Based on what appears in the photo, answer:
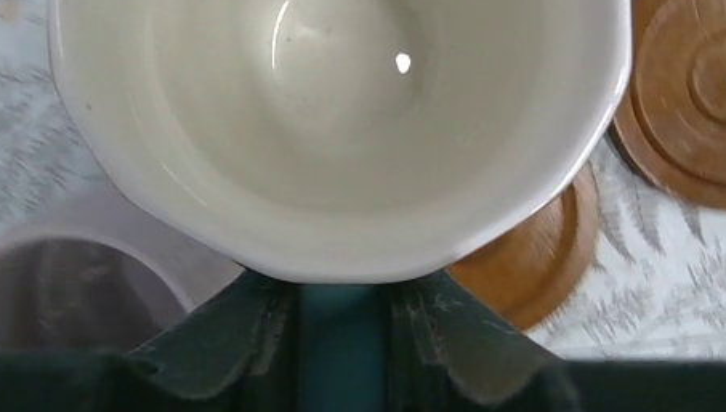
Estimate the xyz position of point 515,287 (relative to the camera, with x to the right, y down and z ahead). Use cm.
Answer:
(6.3, 3.3, 28.8)

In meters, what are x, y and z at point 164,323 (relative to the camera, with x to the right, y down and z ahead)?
(-0.086, 0.050, 0.302)

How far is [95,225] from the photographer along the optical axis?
20.8cm

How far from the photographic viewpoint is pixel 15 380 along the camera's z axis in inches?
1.33

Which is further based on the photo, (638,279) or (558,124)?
(638,279)

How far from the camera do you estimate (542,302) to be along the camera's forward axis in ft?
0.946

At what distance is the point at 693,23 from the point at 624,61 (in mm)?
218

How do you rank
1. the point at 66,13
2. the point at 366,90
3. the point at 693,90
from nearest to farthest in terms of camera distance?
the point at 66,13, the point at 366,90, the point at 693,90

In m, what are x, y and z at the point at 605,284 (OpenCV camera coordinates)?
(0.103, 0.033, 0.296)

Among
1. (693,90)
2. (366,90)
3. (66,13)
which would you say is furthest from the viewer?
(693,90)

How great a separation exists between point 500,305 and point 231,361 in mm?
227

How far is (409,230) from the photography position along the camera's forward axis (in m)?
0.100

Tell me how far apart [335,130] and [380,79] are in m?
0.012

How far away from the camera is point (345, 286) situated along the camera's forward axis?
0.352 ft

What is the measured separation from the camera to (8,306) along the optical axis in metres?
0.261

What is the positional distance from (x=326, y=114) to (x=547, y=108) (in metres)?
0.039

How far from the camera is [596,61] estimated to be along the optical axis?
0.302 ft

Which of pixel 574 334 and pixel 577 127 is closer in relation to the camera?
pixel 577 127

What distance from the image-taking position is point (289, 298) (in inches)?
3.91

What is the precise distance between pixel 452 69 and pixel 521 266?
0.188 m

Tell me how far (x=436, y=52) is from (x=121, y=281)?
8.81 inches

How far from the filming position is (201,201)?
98 mm

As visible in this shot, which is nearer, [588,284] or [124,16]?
[124,16]
